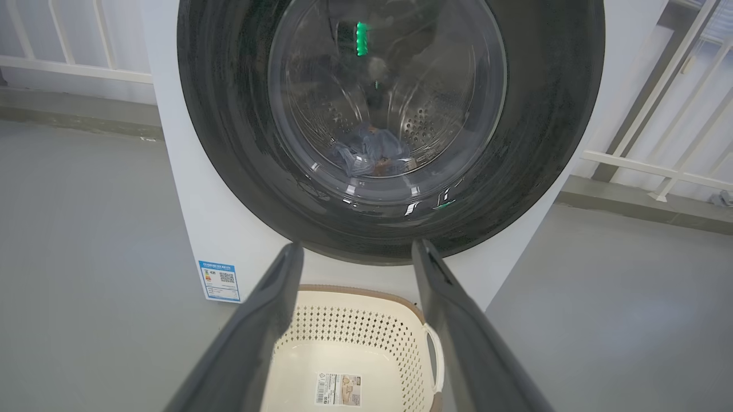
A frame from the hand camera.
Prompt: Find the depth of the point at (605, 54). No need to be exact. Tell me briefly.
Response: Roughly 320 millimeters.

Prompt: From where the camera stands, is the point at (548, 62) or the point at (118, 82) closer? Answer in a sentence.
Response: The point at (548, 62) is in front.

Prompt: What distance separates the point at (322, 275) from the camera? No need to be exact. Tell me briefly.
Response: Roughly 518 millimeters from the viewpoint.

Prompt: Of the point at (263, 189) and the point at (85, 121), which lies nearer to the camera? Answer in a sentence.
Response: That's the point at (263, 189).

Prompt: Please report the distance between the lens and the point at (655, 258). No need to be exact. Answer in a sentence.
Response: That's 982 millimeters.

Prompt: How far is the point at (605, 54) away from the point at (655, 258)? No need to be exact. Tell me briefly.
Response: 1107 millimeters

